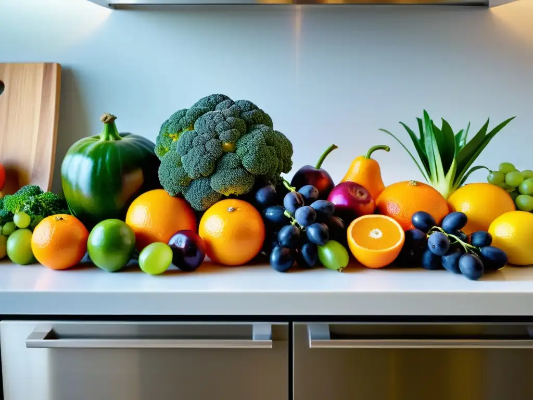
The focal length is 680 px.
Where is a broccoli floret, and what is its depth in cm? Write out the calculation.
Location: (223, 151)
Edges: (160, 170), (282, 134)
Span in pixels = sqrt((282 - 160)^2 + (170 - 134)^2) = 127 px
True span ≈ 15.5 cm
Distance = focal length * true span / span in pixels = 680 * 15.5 / 127 = 83.0 cm
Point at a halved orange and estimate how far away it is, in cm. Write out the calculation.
Location: (375, 240)
Edges: (347, 235), (403, 245)
Span in pixels = sqrt((403 - 347)^2 + (245 - 235)^2) = 57 px
True span ≈ 6.6 cm
Distance = focal length * true span / span in pixels = 680 * 6.6 / 57 = 78.7 cm
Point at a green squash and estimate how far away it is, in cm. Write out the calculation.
Location: (108, 174)
Edges: (70, 211), (142, 137)
Span in pixels = sqrt((142 - 70)^2 + (211 - 137)^2) = 103 px
True span ≈ 13.1 cm
Distance = focal length * true span / span in pixels = 680 * 13.1 / 103 = 86.5 cm
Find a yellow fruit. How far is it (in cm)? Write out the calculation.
Location: (480, 204)
Edges: (448, 205), (514, 202)
Span in pixels = sqrt((514 - 448)^2 + (205 - 202)^2) = 66 px
True span ≈ 8.2 cm
Distance = focal length * true span / span in pixels = 680 * 8.2 / 66 = 84.5 cm
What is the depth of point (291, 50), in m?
1.076
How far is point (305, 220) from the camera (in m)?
0.765
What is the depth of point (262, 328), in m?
0.733
